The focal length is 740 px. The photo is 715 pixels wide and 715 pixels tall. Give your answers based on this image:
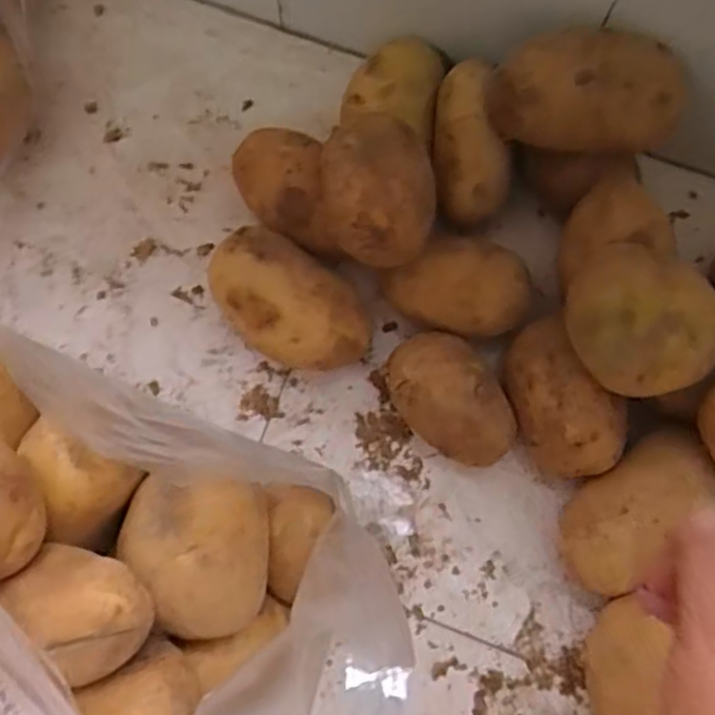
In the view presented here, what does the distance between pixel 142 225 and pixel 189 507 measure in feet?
0.891

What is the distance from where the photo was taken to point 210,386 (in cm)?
57.8

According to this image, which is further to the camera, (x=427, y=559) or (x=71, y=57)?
(x=71, y=57)

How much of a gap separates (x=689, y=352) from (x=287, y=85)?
1.299 feet

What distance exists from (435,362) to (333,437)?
10.4 cm

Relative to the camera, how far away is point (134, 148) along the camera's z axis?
61.5 centimetres

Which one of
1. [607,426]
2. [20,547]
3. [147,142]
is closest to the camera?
[20,547]

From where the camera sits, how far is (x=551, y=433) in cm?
51.3

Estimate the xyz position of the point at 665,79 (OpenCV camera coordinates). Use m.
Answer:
(0.198, -0.179, 0.474)

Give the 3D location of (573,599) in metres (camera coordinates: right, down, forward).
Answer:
(0.157, 0.176, 0.536)

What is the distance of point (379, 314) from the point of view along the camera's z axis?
1.936ft

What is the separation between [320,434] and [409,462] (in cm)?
7.1

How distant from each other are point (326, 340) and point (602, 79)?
25.2 centimetres

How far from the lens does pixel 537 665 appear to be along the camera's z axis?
1.732ft

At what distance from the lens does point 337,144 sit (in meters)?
0.498

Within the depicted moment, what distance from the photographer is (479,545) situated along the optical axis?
21.52 inches

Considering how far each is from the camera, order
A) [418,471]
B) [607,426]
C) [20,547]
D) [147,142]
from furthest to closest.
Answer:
[147,142] > [418,471] > [607,426] > [20,547]

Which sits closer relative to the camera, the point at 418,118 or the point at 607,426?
the point at 607,426

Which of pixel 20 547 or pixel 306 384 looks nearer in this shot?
pixel 20 547

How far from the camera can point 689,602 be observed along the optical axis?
255 mm

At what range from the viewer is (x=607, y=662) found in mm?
480

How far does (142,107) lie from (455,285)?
30.9 cm

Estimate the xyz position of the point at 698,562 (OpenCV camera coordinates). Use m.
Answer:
(0.121, 0.073, 0.261)
